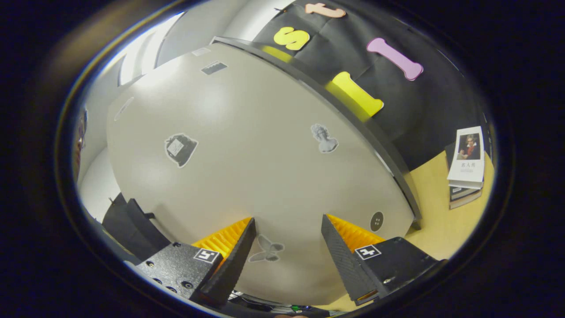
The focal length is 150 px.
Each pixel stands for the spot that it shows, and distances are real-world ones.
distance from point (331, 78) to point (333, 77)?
Approx. 0.4 in
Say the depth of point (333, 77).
Approx. 19.5 in
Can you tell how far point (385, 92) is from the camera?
Approx. 15.1 in
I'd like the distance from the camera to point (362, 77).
Approx. 16.1 in
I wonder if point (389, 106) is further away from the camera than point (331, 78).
Nope
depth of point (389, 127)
Approx. 17.9 in
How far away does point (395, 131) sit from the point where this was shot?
Approx. 17.5 in
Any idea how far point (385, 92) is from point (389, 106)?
Approx. 2.8 in
